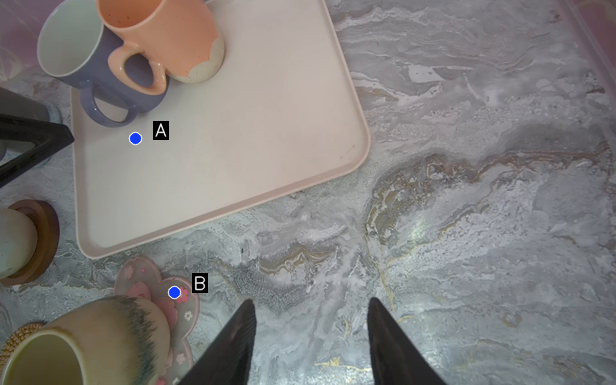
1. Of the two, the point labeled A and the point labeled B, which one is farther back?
point labeled A
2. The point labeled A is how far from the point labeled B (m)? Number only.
0.200
